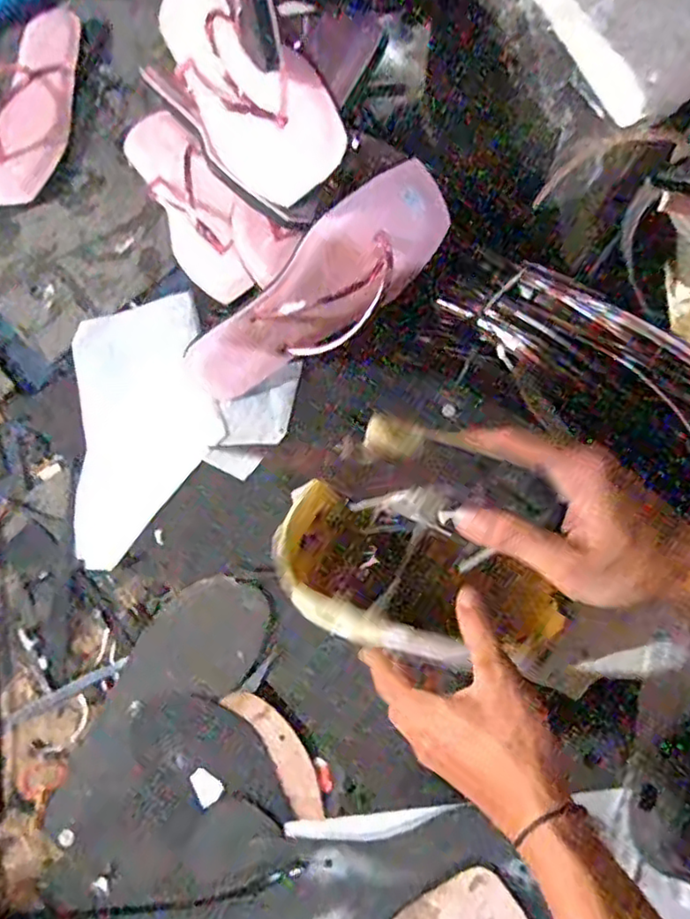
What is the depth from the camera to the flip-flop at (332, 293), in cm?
54.6
